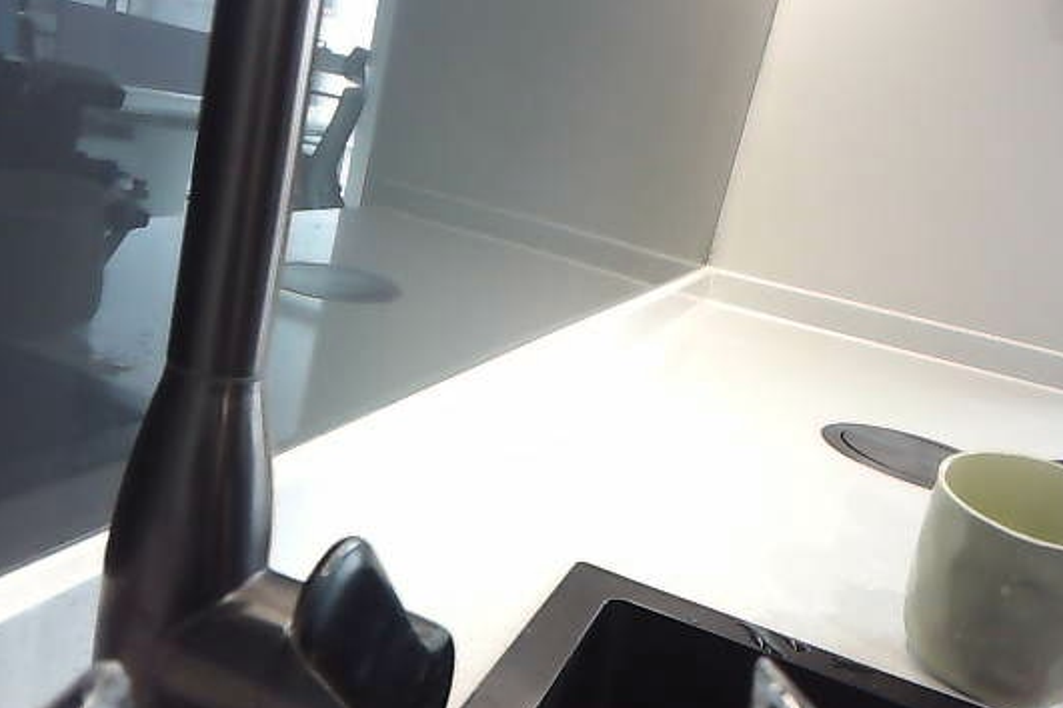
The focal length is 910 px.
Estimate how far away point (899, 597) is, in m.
0.510
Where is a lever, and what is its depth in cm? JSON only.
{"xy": [355, 665], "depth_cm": 17.4}
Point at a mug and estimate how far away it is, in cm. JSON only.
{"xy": [1015, 577], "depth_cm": 41.1}
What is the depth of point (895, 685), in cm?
41.9
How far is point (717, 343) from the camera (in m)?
1.108
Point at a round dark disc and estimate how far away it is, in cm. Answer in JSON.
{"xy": [895, 447], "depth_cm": 79.9}
